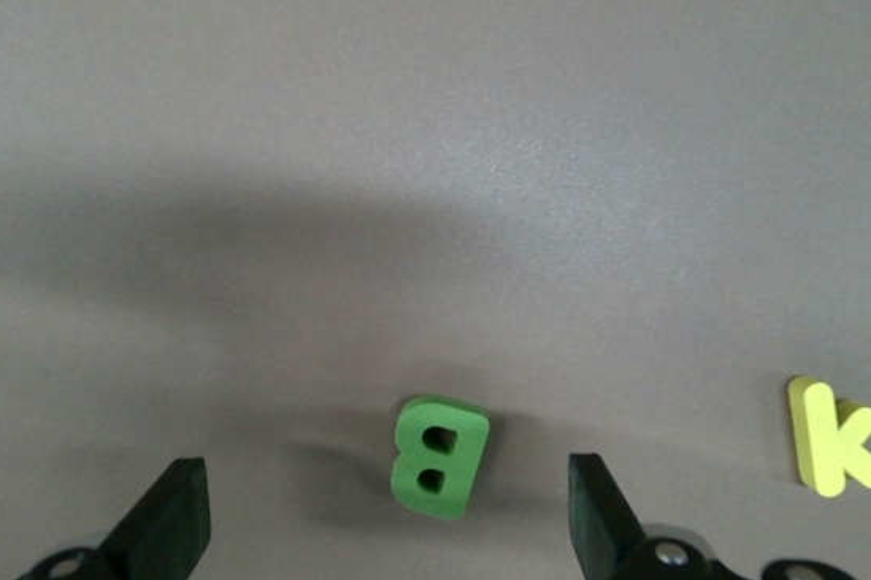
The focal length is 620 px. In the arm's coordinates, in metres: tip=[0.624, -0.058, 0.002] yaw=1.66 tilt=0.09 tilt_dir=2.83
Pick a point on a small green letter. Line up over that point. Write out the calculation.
Small green letter: pixel (443, 431)
Where the gripper would land: (389, 461)
Error right in the image ≈ 0.016 m
Error up in the image ≈ 0.006 m
Image right, in the arm's axes = (cos(yaw), sin(yaw)) = (cos(1.66), sin(1.66)) = (-0.089, 0.996)
Image up, in the arm's axes = (-sin(yaw), cos(yaw)) = (-0.996, -0.089)
Move = error right × image right + error up × image up = 0.016 × (-0.089, 0.996) + 0.006 × (-0.996, -0.089) = (-0.007, 0.015) m
New position = tip + move = (0.624, -0.058) + (-0.007, 0.015) = (0.617, -0.043) m
Length of the move = √((-0.007)² + 0.015²) = 0.017 m
Already lined up (within 0.02 m)? 0.017 < 0.02, so yes
